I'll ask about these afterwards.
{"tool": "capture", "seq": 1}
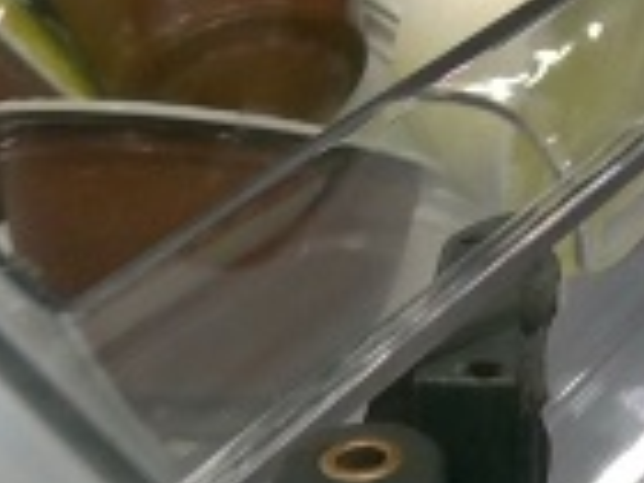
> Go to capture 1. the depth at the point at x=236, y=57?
14.0 cm
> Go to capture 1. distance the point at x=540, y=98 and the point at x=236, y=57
5.1 cm
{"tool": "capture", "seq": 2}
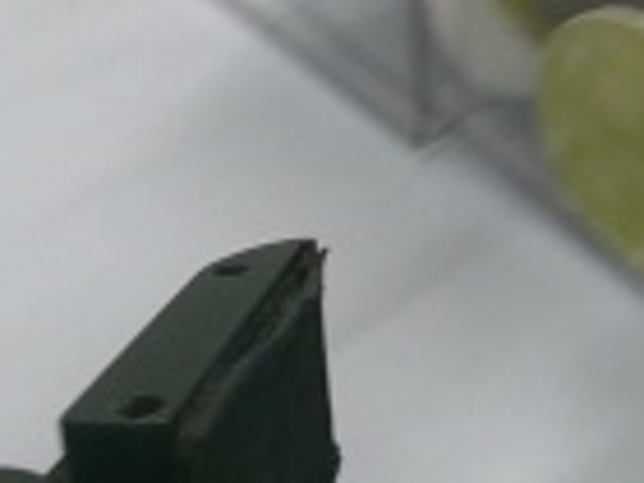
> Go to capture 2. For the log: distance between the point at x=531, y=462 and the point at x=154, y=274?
8.4 cm
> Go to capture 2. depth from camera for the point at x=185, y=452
7.5 cm
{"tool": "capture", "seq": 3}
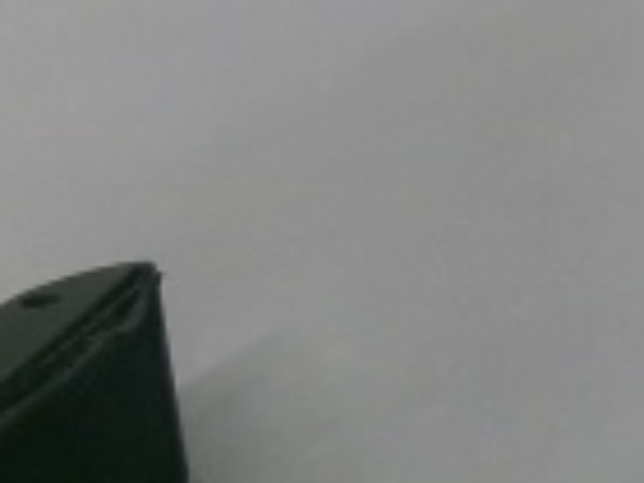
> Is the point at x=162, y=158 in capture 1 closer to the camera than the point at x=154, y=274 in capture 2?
yes
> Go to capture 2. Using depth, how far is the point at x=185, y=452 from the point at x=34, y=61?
19.7 cm
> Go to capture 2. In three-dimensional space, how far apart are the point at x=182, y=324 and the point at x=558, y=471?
10.2 cm
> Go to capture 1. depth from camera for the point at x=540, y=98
10.2 cm
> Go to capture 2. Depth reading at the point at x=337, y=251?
21.0 cm
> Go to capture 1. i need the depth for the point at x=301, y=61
14.4 cm
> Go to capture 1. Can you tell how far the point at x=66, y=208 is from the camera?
10.6 cm
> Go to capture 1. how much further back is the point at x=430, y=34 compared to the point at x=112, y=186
3.2 cm
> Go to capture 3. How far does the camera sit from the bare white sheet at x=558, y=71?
11.9 cm
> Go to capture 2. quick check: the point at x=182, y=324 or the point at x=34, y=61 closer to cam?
the point at x=182, y=324
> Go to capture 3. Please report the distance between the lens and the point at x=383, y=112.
12.0 cm
